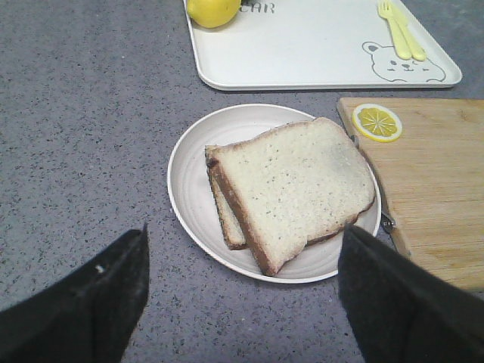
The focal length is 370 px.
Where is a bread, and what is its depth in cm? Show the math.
Location: (296, 181)
Endpoints: (266, 132), (325, 238)
Span in pixels = √((325 - 266)² + (238 - 132)²) = 121 px
True span ≈ 11.3 cm
Distance from the camera = focal length × true span / span in pixels = 370 × 11.3 / 121 = 34.6 cm
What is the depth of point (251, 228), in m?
0.297
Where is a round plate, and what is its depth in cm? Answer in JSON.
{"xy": [234, 124], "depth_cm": 39.7}
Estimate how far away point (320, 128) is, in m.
0.368
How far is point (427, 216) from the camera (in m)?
0.357
